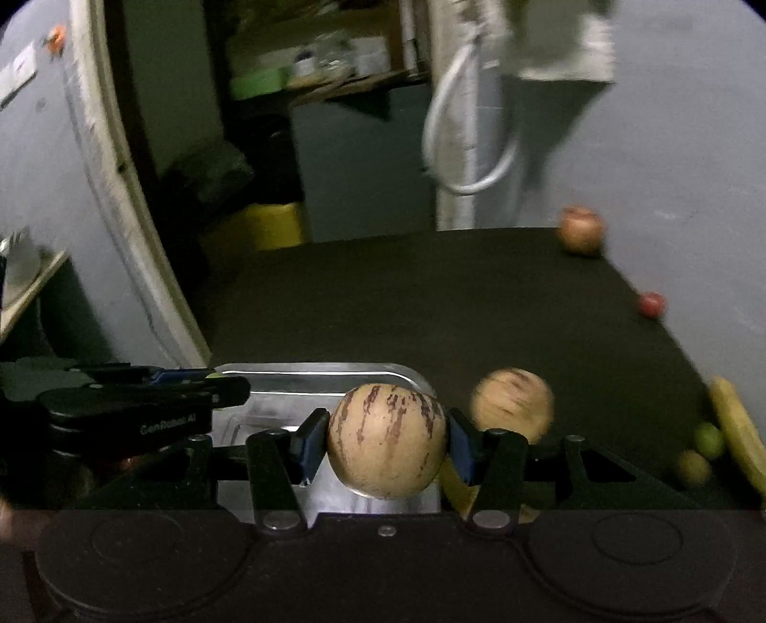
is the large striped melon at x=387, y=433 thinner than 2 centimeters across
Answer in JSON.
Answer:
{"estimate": false}
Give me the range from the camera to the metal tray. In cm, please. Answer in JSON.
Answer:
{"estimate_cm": 28}
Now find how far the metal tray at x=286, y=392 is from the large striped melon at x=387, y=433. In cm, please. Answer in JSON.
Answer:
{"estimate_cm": 19}
